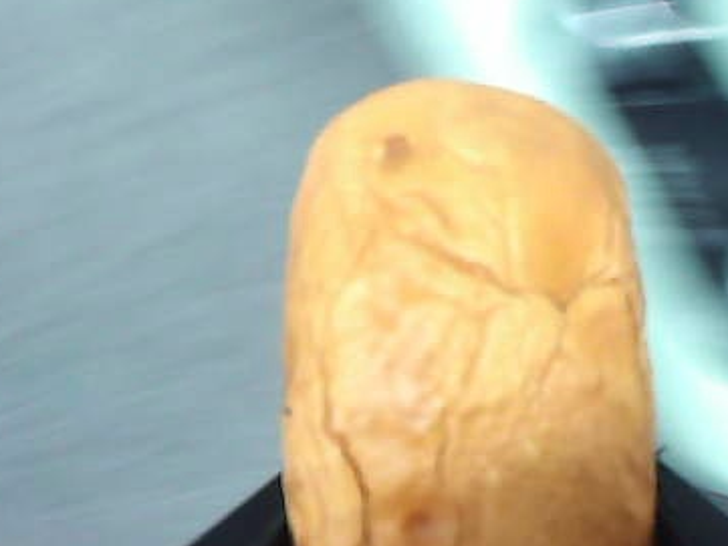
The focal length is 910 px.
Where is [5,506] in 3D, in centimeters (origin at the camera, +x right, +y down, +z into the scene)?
(-9.2, 6.1, 24.8)

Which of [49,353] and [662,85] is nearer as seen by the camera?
[662,85]

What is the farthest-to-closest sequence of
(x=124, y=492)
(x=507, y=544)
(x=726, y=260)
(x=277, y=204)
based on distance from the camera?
(x=277, y=204), (x=124, y=492), (x=726, y=260), (x=507, y=544)

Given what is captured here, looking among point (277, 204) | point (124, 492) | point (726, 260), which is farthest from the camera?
point (277, 204)

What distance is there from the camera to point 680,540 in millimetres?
94

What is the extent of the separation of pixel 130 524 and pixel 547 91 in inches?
6.16

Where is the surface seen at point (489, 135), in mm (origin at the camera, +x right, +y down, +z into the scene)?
(15, -17, 109)

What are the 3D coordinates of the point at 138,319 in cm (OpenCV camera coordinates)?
(-6.3, 1.3, 26.4)

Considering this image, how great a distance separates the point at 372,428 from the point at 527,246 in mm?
27

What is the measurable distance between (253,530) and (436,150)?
0.156 ft

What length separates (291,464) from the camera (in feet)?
0.332

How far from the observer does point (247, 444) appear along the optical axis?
10.04 inches

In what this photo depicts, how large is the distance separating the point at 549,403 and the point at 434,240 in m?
0.022

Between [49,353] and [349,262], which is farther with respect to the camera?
[49,353]

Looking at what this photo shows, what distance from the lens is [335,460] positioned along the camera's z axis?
0.316 feet

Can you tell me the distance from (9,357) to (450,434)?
197 millimetres

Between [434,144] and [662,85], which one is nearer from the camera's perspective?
[434,144]

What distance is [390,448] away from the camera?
0.306 ft

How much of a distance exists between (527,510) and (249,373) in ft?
0.572

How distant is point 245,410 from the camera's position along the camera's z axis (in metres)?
0.258

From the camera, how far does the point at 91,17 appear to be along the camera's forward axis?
0.291 metres

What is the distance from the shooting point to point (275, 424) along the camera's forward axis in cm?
25.7

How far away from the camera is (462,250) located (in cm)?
9.9
